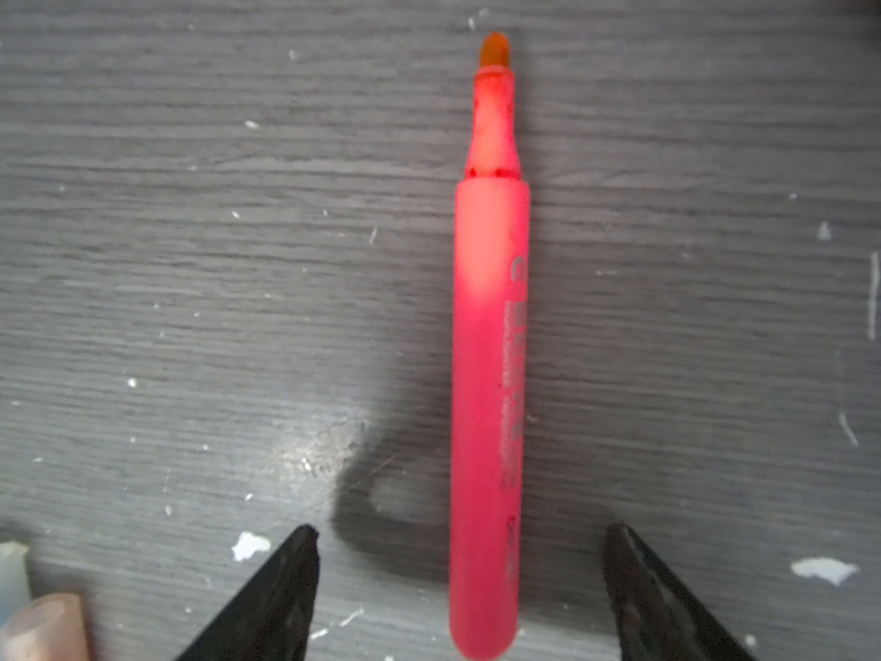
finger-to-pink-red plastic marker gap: 0.046 m
